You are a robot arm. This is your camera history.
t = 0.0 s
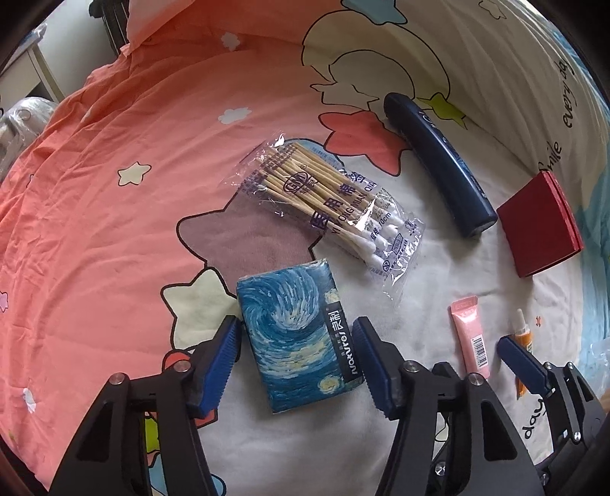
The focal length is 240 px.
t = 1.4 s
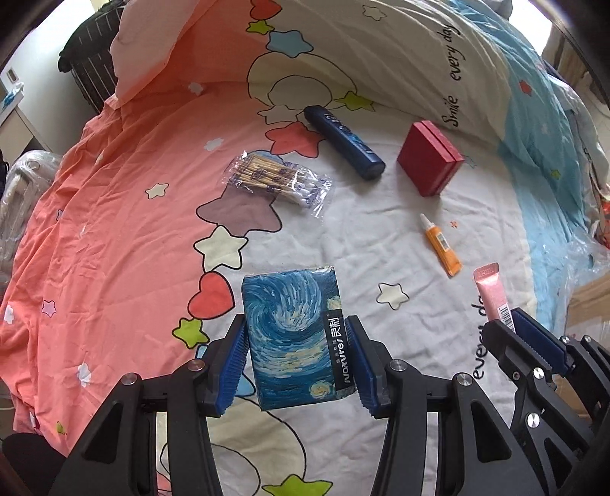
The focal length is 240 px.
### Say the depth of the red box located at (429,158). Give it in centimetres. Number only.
21.6

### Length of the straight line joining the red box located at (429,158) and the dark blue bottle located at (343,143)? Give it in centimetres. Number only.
10.3

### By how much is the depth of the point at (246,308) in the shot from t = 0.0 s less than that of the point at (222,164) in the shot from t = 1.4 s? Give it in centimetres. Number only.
16.9

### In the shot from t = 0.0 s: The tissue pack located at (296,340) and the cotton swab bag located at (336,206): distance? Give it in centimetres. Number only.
7.6

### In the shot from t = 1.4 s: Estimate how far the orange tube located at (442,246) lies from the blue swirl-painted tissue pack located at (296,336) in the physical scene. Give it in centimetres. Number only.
20.4

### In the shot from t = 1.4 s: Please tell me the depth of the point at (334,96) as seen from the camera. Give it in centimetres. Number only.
32.9

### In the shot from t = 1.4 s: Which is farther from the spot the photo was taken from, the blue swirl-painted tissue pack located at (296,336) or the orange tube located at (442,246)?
orange tube

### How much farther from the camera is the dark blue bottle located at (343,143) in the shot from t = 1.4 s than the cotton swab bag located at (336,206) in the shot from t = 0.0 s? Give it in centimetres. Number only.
12.1

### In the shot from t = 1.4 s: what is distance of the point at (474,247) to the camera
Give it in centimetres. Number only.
23.1

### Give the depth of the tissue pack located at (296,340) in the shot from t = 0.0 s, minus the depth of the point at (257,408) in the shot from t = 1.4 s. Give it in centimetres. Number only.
-8.0

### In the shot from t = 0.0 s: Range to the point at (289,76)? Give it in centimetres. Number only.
19.7

